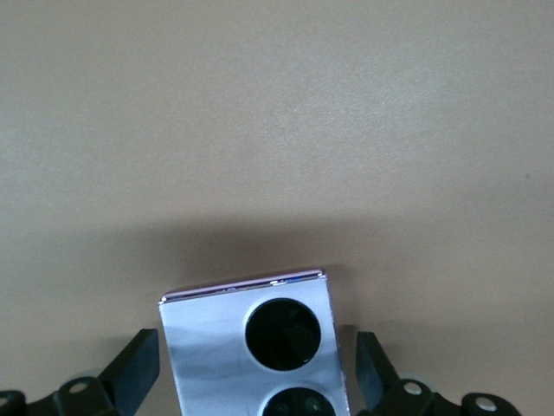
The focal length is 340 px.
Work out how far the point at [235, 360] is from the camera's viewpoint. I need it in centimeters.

The camera is 14.2 cm from the point at [235, 360].

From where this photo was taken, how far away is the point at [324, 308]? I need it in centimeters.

It's 14.0 cm away.

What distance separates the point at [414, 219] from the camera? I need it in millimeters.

Somewhere near 150 mm.

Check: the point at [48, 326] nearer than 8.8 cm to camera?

nope

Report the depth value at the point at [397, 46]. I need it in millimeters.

Roughly 145 mm.

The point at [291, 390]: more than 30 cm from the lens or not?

nope

